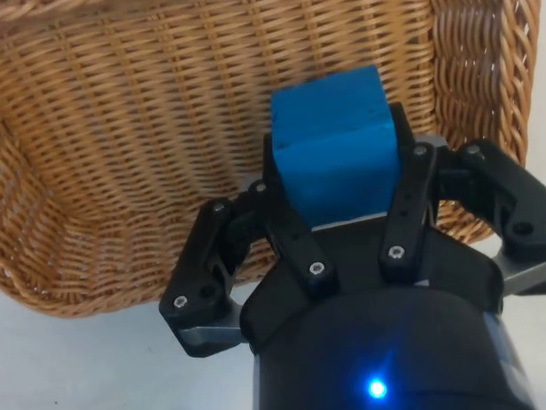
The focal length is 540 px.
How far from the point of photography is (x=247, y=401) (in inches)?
20.94

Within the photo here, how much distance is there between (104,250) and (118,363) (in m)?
0.177

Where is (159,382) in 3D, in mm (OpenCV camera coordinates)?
(-106, 166, 504)

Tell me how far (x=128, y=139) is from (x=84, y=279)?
9.4cm

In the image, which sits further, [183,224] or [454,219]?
[183,224]

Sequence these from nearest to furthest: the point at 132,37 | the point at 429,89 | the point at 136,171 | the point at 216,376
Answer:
the point at 132,37, the point at 429,89, the point at 136,171, the point at 216,376

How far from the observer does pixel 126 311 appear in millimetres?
435

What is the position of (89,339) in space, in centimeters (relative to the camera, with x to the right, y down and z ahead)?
(-15.5, 11.4, 45.8)

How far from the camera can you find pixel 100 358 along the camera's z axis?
47.6 cm

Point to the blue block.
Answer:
(334, 145)

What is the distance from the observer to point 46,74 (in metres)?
0.285

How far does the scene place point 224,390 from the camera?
51.9 cm

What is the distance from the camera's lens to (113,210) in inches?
13.74

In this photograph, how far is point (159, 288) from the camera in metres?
0.327

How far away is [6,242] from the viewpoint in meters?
0.308

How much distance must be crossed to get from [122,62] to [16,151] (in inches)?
3.39

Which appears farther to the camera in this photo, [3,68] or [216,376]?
[216,376]

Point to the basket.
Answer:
(120,128)

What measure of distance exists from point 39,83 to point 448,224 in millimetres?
238
